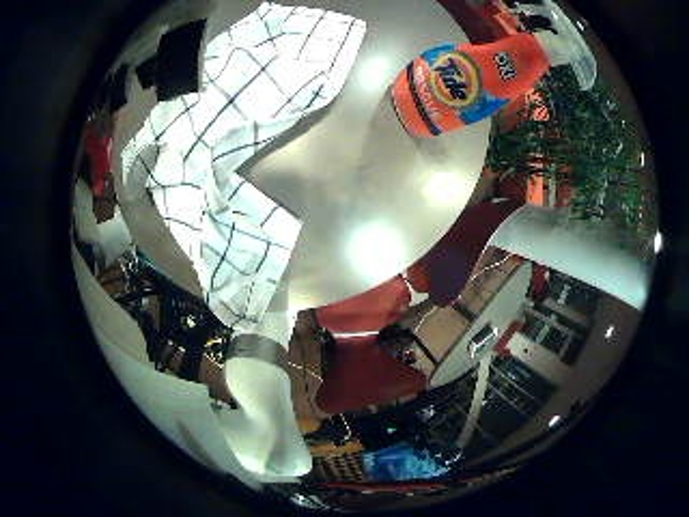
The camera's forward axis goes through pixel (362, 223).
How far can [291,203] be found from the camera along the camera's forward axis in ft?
0.68

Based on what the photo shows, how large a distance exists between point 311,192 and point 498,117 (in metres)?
2.42

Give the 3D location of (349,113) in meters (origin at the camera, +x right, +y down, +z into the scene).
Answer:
(-0.030, -0.152, 0.212)

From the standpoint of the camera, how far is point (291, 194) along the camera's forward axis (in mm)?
206

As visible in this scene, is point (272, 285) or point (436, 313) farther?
point (436, 313)

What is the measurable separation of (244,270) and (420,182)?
0.31m

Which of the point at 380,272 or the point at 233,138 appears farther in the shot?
the point at 380,272

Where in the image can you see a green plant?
(582, 141)

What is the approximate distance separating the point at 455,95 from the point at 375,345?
1067 millimetres

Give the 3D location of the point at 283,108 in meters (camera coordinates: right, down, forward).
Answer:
(-0.109, -0.134, 0.162)

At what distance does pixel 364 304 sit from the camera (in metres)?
0.79

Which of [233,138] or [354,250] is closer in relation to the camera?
[233,138]

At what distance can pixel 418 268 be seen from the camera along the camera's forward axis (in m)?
0.59

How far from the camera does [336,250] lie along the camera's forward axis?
24.4cm

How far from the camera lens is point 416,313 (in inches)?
77.18

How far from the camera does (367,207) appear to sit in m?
0.25

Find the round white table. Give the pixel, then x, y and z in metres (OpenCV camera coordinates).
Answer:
(377, 184), at (0.012, -0.049, 0.247)

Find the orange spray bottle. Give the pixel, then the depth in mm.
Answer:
(453, 89), 135 mm

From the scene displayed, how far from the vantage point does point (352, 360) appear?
61.8 centimetres

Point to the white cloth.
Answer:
(227, 130)

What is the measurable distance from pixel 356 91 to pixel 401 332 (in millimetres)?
1827
